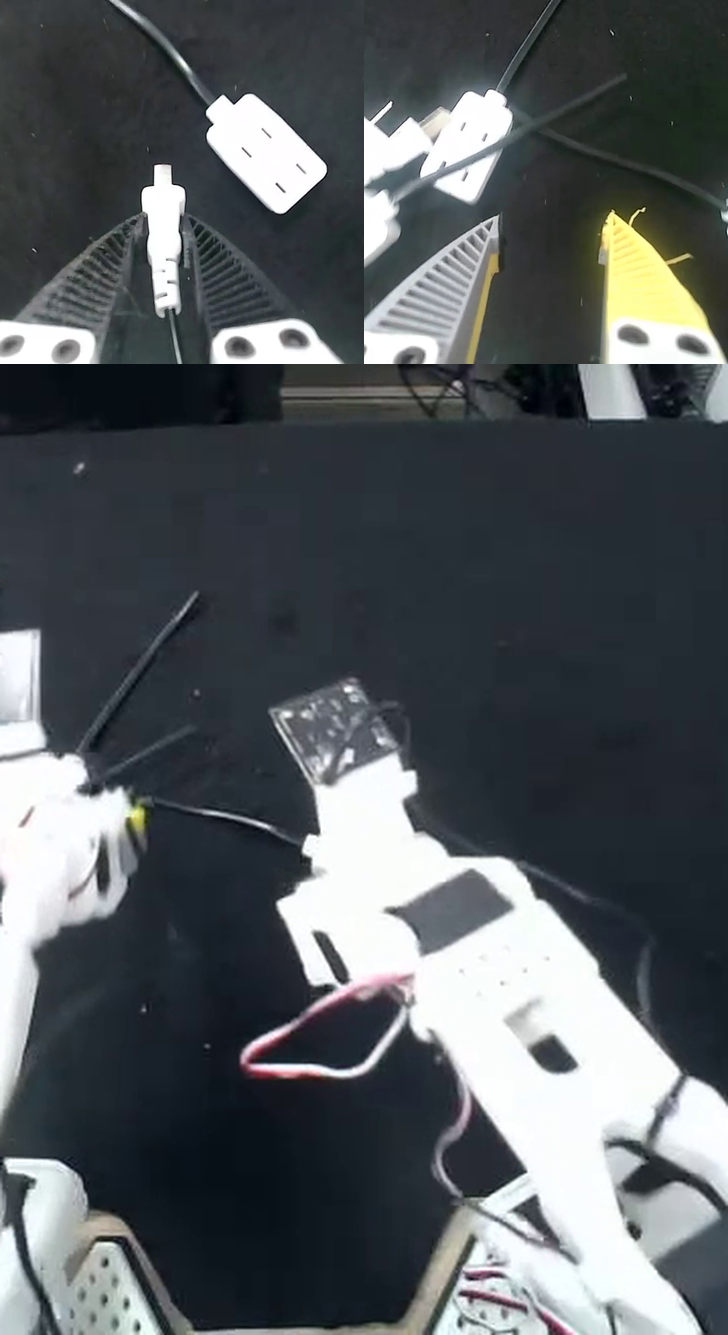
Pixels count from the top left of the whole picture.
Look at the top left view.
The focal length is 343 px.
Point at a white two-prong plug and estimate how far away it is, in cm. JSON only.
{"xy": [162, 200], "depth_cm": 12.7}
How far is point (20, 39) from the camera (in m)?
0.173
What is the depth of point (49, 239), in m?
0.177
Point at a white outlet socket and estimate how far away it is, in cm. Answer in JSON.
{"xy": [265, 159], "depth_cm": 14.3}
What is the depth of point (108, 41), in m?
0.170
